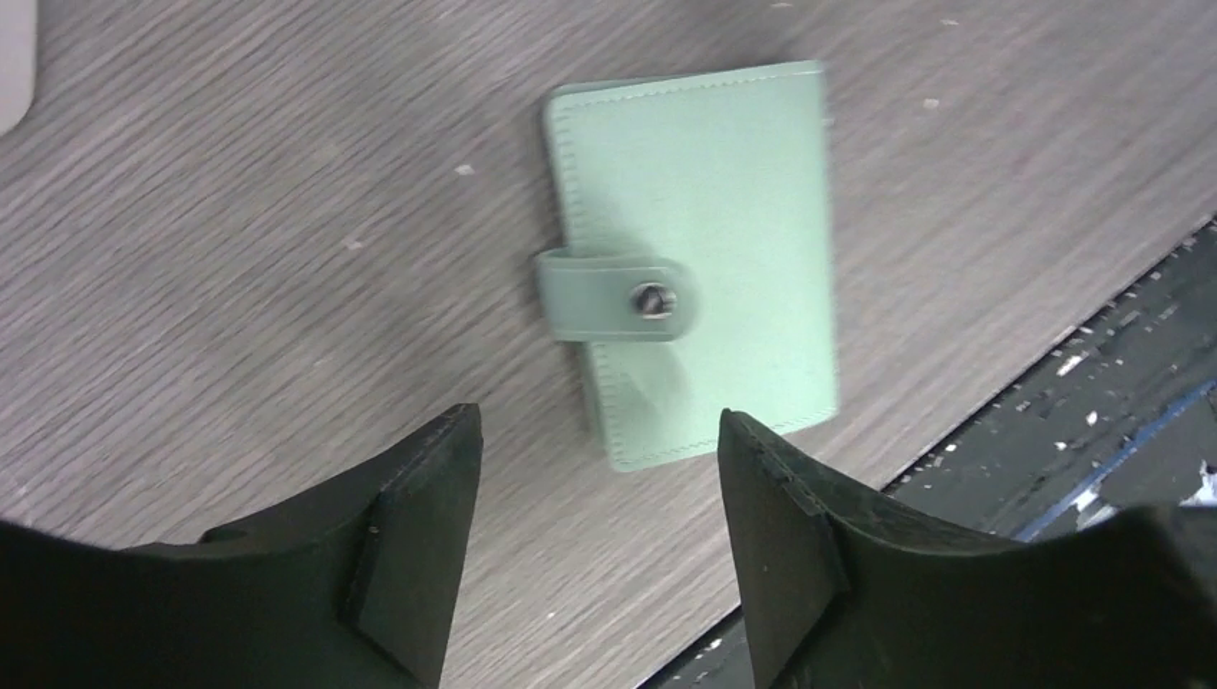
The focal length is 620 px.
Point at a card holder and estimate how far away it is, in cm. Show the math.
Position in the image: (686, 279)
Edge pixels: (675, 78), (694, 454)
Apparent size = √((694 - 675)² + (454 - 78)²) = 376 px
Actual size ≈ 10.3 cm
Distance = focal length · actual size / apparent size = 620 · 10.3 / 376 = 17.0 cm
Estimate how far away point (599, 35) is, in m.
0.162
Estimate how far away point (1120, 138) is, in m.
0.215
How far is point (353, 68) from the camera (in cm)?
15.0
